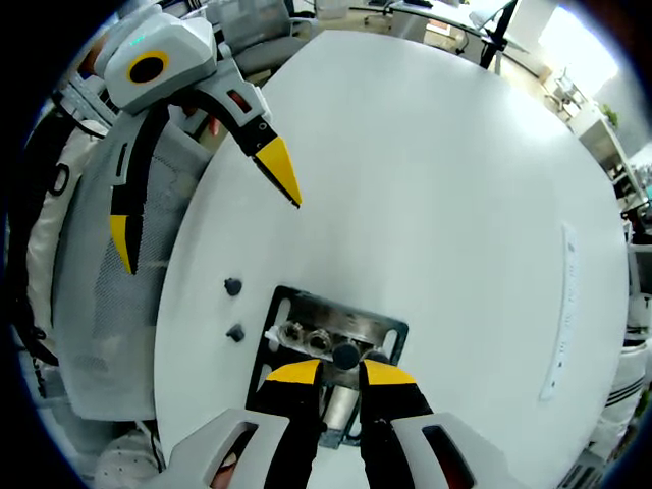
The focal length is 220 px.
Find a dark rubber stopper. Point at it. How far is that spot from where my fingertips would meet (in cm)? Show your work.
Where the fingertips would meet: pixel (343, 357), depth ~ 12.5 cm
Dark rubber stopper: pixel (346, 355), depth ~ 14.0 cm
Forward = object depth - fingertip depth = 14.0 - 12.5 = 1.5 cm
Right of the fingertips ~ 0.3 cm
Down from the fingertips ~ 0.5 cm
Straight-line distance = sqrt(forward**2 + right**2 + down**2) = sqrt(1.5**2 + 0.3**2 + 0.5**2) = 1.6 cm
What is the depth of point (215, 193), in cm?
23.9
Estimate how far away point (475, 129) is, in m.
0.25
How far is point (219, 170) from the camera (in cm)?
24.5
